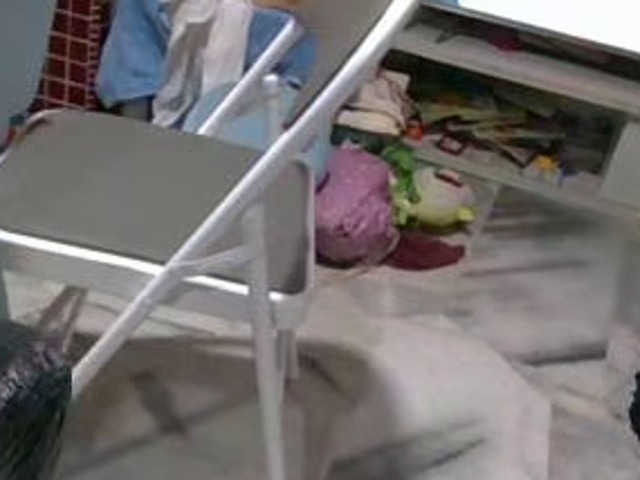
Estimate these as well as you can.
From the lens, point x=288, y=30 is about 45.9in away.
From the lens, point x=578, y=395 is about 60.0in away.
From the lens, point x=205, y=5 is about 68.5in away.
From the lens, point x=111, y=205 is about 38.5in away.
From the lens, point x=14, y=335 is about 3.5in away.
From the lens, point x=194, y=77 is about 69.9in away.
